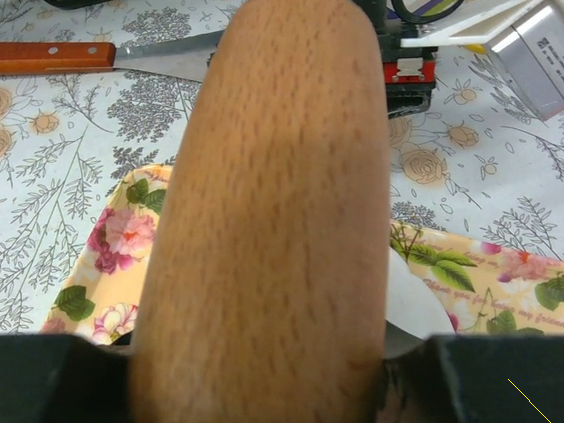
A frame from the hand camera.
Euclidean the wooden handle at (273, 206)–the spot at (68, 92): 32.1 cm
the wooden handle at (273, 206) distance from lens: 4.7 cm
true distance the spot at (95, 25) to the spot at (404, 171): 29.0 cm
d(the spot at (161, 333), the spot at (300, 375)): 1.7 cm
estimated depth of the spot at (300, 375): 4.3 cm
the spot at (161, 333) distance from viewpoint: 4.5 cm
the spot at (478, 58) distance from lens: 30.6 cm
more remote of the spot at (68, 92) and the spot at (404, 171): the spot at (68, 92)
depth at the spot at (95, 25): 34.0 cm
